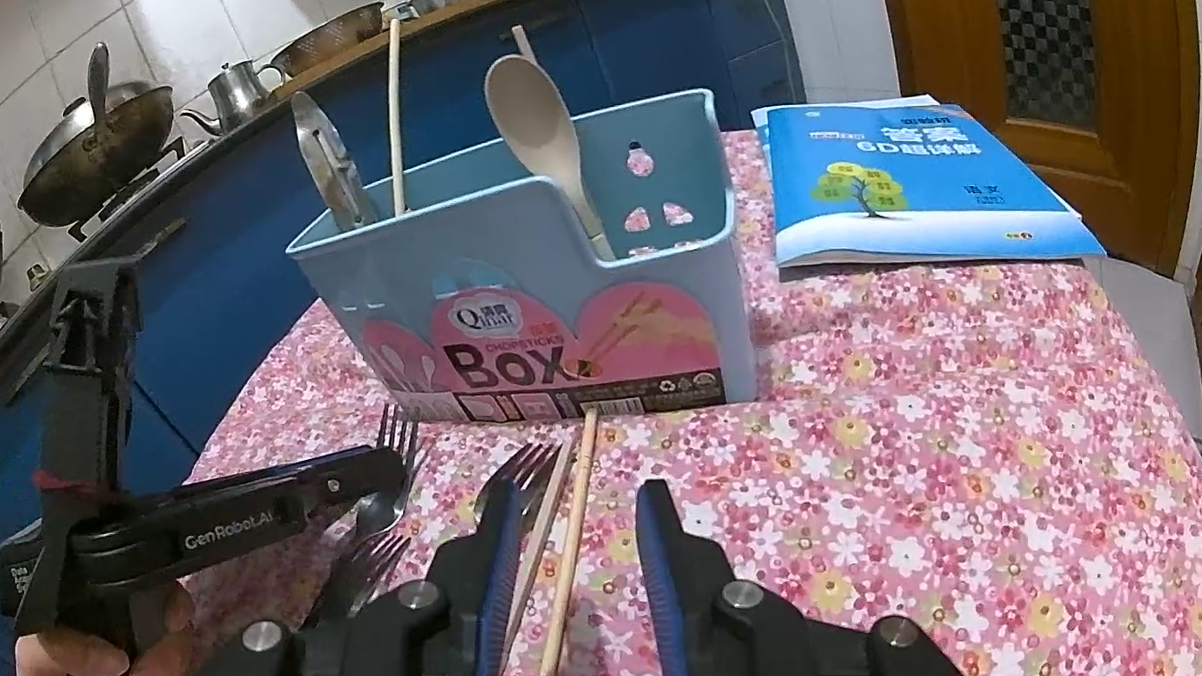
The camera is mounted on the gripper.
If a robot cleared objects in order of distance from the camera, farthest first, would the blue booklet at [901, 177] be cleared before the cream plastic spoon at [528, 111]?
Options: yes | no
yes
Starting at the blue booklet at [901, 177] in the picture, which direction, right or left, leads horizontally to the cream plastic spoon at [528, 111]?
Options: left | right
left
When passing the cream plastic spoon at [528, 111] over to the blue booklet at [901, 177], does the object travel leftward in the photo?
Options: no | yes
no
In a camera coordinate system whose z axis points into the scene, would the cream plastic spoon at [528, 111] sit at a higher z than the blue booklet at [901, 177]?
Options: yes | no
no
